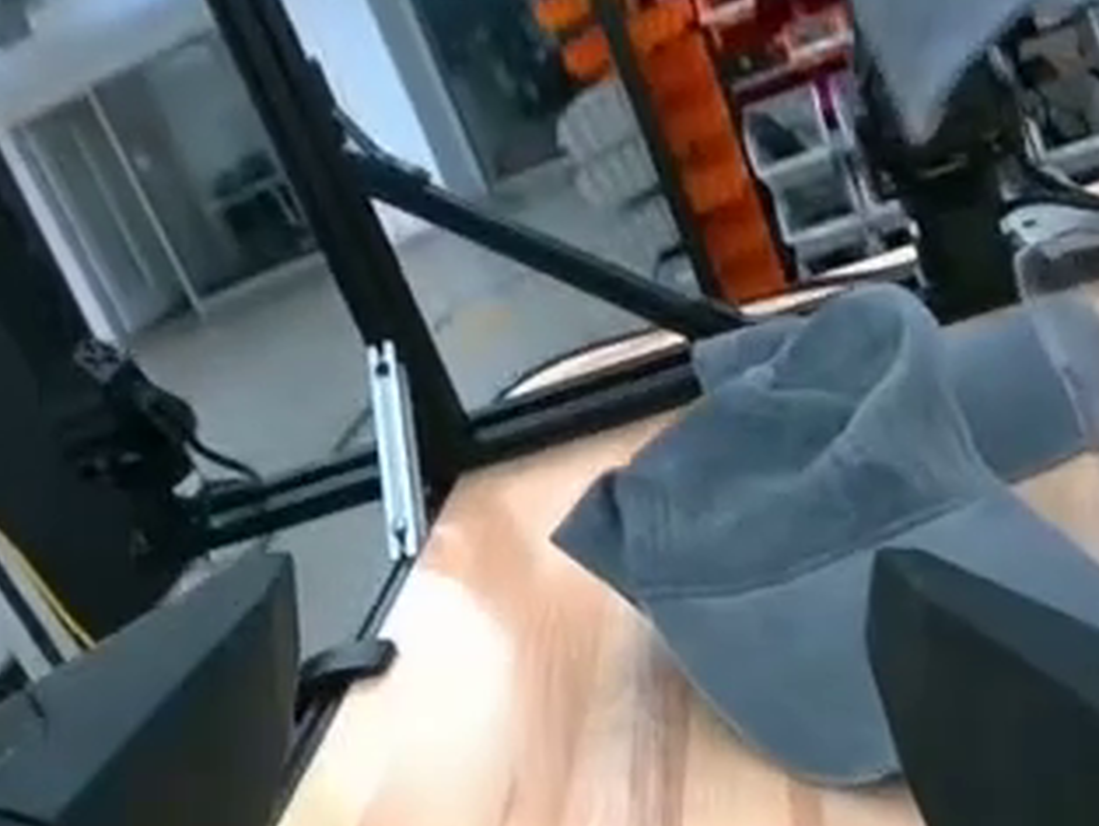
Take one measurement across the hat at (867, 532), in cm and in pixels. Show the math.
Actual size: about 14.1 cm
Edge pixels: (681, 667), (979, 452)
Size in the image = sqrt((979 - 681)^2 + (667 - 452)^2) = 367 px
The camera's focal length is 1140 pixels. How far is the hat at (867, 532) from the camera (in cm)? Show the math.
Distance = focal length * actual size / size in the image = 1140 * 14.1 / 367 = 43.8 cm
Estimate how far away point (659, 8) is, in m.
2.711
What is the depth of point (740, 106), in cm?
251.5
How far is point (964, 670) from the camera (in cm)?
8.8
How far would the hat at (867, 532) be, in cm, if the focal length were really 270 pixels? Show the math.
Distance = focal length * actual size / size in the image = 270 * 14.1 / 367 = 10.4 cm
